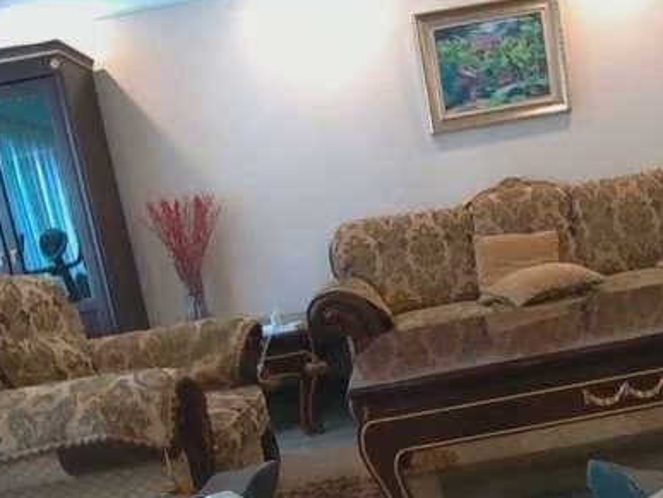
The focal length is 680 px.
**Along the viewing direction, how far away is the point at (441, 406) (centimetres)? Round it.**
roughly 176 cm

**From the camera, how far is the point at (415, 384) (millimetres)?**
roughly 1736 mm

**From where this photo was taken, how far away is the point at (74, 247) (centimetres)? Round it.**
roughly 368 cm

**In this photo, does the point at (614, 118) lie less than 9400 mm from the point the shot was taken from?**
yes

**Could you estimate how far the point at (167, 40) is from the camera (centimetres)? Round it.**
roughly 398 cm

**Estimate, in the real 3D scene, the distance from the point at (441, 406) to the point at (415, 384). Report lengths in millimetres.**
roughly 100 mm

